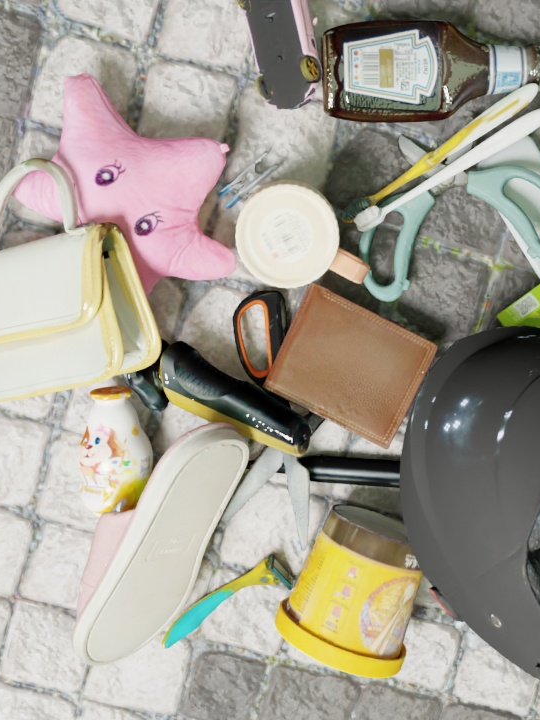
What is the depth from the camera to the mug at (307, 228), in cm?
73.5
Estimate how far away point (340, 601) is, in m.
0.74
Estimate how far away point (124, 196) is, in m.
0.69
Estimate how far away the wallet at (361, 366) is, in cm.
77.1
